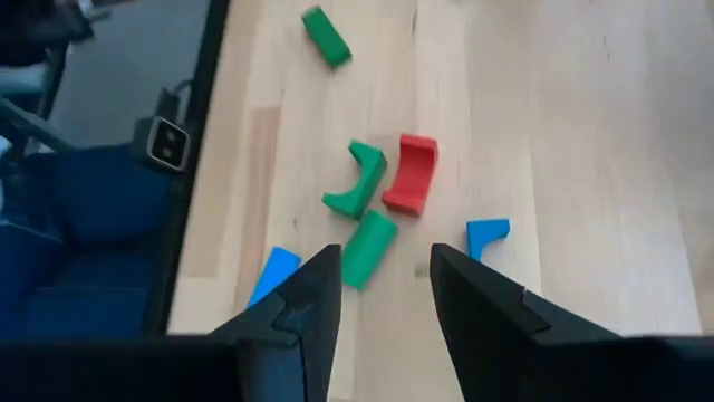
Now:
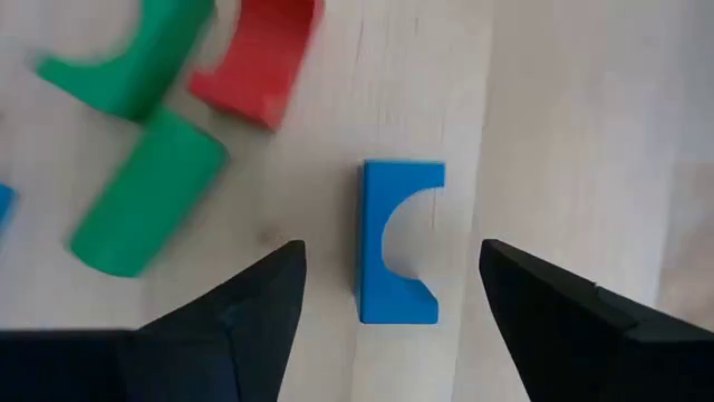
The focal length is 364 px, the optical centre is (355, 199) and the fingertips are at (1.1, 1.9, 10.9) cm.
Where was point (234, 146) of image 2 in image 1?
[400, 225]
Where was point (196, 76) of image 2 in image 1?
[384, 193]
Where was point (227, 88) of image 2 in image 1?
[397, 196]
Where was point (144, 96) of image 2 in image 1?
[362, 207]
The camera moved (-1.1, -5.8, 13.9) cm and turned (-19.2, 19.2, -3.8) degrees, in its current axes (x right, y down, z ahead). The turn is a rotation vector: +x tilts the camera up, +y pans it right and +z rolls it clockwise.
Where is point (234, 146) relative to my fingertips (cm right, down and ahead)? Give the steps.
Same point in image 1: (400, 225)
Lens distortion: small
Without the rotation = (400, 225) rotated by (19.2, -19.2, 3.8) degrees = (277, 98)
Parallax in y = 98 − 146 = -48 px
Pixels from centre = 98 − 199 = -101 px
Depth = (focal length × move down − pixels from centre × move ahead) ÷ parallax = (364 × (-5.8) − (-101) × 13.9) ÷ (-48) = (-2111.2 − (-1403.9)) ÷ (-48) = -707.3 ÷ (-48) = 14.7 cm
Right of the camera = (x − centre x) × depth ÷ focal length = (234 − 355) × 14.7 ÷ 364 = -4.9 cm
Down from the camera = (y − centre y) × depth ÷ focal length = (146 − 199) × 14.7 ÷ 364 = -2.1 cm
Offset = (right, down, depth) − fingertips = (-4.9, -2.1, 14.7) − (1.1, 1.9, 10.9) = (-6.0, -4.0, 3.8) cm
Between the fingers? no
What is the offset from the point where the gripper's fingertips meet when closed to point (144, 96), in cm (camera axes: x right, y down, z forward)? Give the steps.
Same point in image 1: (362, 207)
Lens distortion: small
Without the rotation = (362, 207) rotated by (19.2, -19.2, 3.8) degrees = (236, 73)
Parallax in x = 236 − 144 = 92 px
Pixels from centre = 236 − 355 = -119 px
Depth = (focal length × move right − pixels from centre × move ahead) ÷ parallax = (364 × (-1.1) − (-119) × 13.9) ÷ 92 = (-400.4 − (-1654.1)) ÷ 92 = 1253.7 ÷ 92 = 13.6 cm
Right of the camera = (x − centre x) × depth ÷ focal length = (144 − 355) × 13.6 ÷ 364 = -7.9 cm
Down from the camera = (y − centre y) × depth ÷ focal length = (96 − 199) × 13.6 ÷ 364 = -3.8 cm
Offset = (right, down, depth) − fingertips = (-7.9, -3.8, 13.6) − (1.1, 1.9, 10.9) = (-9.0, -5.7, 2.7) cm
Between the fingers? no
